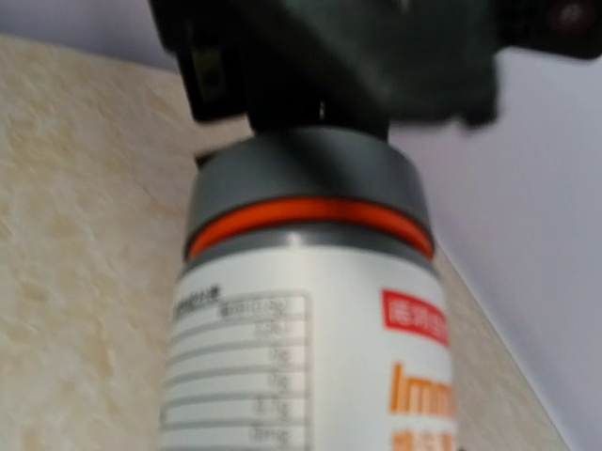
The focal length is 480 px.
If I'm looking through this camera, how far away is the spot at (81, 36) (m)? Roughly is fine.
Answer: I'd estimate 0.61 metres.
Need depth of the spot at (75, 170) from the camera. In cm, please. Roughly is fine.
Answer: Maybe 43 centimetres.
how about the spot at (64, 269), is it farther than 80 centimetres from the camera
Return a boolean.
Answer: False
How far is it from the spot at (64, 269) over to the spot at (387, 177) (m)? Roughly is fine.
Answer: 0.34 metres
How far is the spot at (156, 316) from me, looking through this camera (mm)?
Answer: The spot at (156, 316) sits about 371 millimetres away.
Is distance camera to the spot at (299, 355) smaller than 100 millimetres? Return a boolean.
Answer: True
